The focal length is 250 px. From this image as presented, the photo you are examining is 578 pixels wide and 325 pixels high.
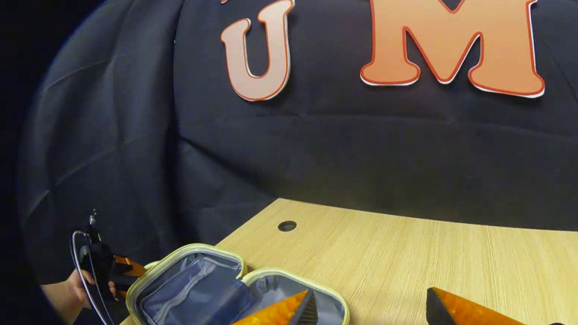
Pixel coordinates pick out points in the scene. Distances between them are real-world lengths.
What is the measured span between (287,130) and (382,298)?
1.597ft

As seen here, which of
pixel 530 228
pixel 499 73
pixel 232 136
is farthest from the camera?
pixel 232 136

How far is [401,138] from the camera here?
0.47 meters

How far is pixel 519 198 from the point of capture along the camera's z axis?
13.94 inches

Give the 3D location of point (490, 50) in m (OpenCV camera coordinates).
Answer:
(0.307, -0.247, 0.275)

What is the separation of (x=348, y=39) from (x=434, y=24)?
0.551 feet

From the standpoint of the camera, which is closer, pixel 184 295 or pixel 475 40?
pixel 475 40

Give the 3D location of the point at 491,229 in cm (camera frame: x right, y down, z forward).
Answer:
(48.2, 16.7, 42.1)

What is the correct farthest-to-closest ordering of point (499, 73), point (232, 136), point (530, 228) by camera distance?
point (232, 136)
point (530, 228)
point (499, 73)

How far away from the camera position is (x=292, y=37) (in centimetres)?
49.7

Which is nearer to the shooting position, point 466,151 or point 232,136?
point 466,151

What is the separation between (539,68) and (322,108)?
45.6cm

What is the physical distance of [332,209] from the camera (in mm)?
689

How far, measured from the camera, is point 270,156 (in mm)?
702

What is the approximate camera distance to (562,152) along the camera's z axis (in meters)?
0.25

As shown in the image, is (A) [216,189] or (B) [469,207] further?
(A) [216,189]

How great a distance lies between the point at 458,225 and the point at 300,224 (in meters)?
0.42

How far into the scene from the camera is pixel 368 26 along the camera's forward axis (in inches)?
15.52

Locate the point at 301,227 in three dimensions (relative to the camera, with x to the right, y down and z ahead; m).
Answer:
(0.029, 0.194, 0.632)

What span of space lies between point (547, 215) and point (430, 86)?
44.5 cm

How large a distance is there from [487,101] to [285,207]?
0.63 metres

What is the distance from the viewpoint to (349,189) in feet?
2.03

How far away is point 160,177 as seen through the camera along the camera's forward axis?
74.4 cm
